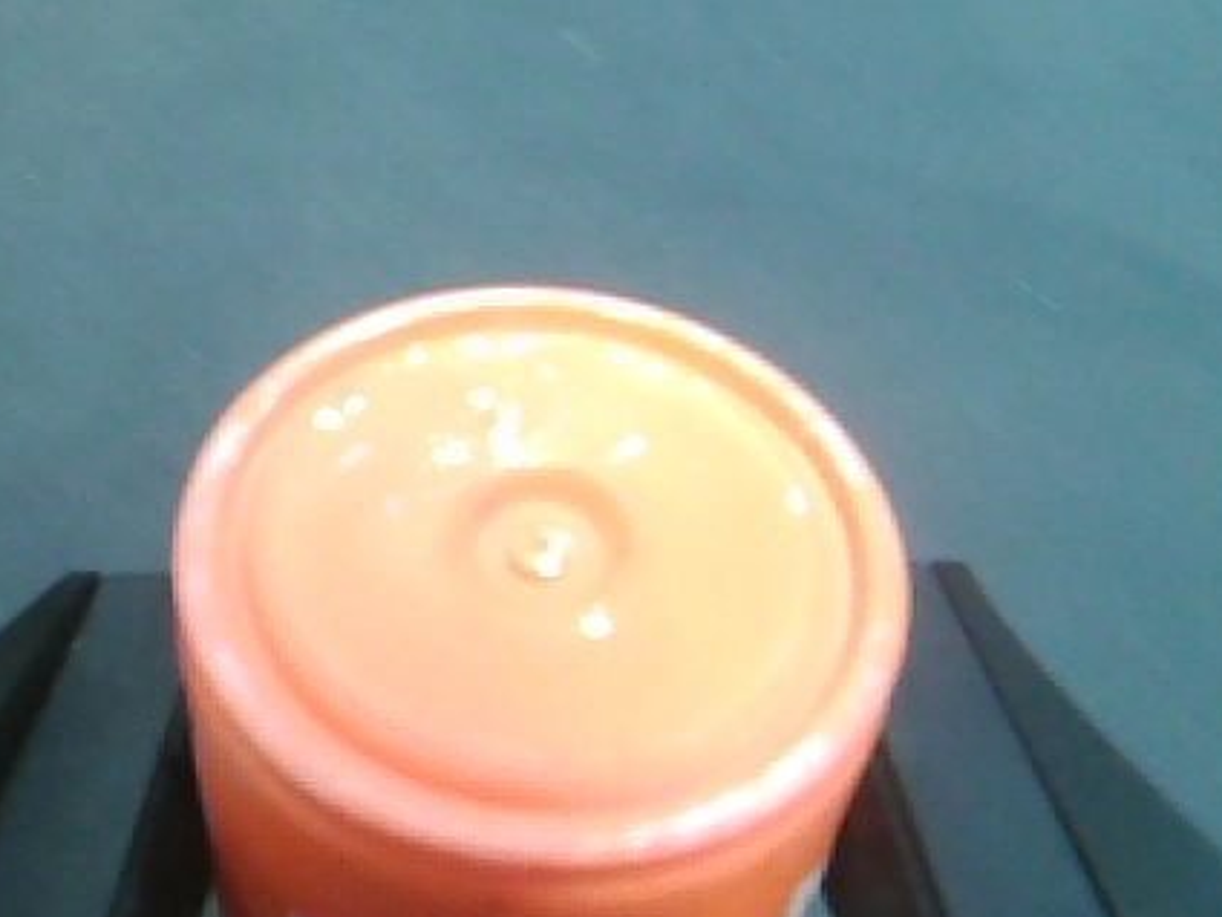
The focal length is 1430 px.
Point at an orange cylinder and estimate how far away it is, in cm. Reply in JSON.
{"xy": [540, 578], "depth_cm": 8.9}
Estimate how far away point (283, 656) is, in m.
0.08
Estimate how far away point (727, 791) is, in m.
0.08
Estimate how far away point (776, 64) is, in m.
0.49
